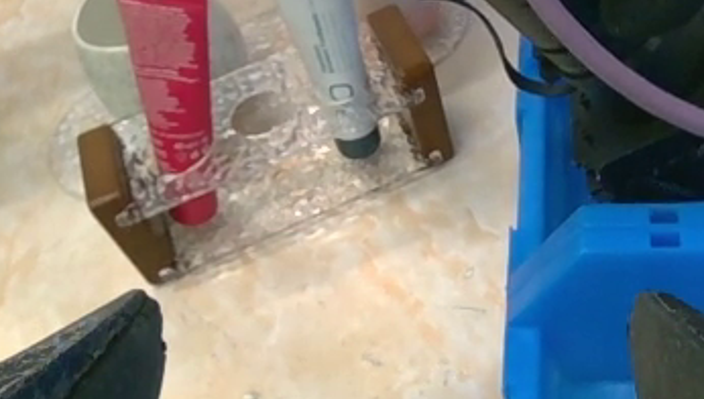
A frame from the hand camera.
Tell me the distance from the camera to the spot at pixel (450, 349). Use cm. 44.0 cm
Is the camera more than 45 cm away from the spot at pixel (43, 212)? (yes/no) Yes
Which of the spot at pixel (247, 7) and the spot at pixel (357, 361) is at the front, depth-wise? The spot at pixel (357, 361)
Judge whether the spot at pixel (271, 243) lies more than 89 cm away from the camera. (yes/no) No
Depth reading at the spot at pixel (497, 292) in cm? 45.4 cm
